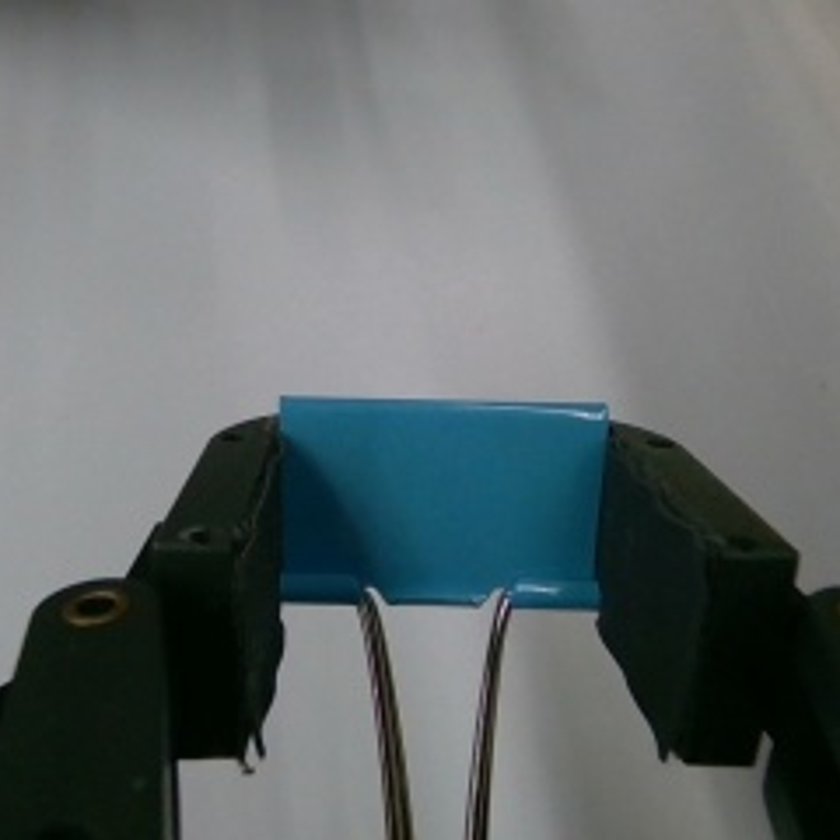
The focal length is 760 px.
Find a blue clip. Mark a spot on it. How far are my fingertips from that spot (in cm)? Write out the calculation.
Where the fingertips would meet: at (423, 464), depth ≈ 11.2 cm
Blue clip: at (439, 491), depth ≈ 8.5 cm
Ahead = object depth − fingertip depth = 8.5 − 11.2 = -2.7 cm
Right of the fingertips ≈ 0.0 cm
Down from the fingertips ≈ 0.1 cm
Straight-line distance = √(ahead² + right² + down²) = √((-2.7)² + 0.0² + 0.1²) = 2.7 cm
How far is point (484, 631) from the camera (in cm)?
18.8
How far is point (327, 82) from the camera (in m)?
0.28
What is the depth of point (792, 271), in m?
0.22
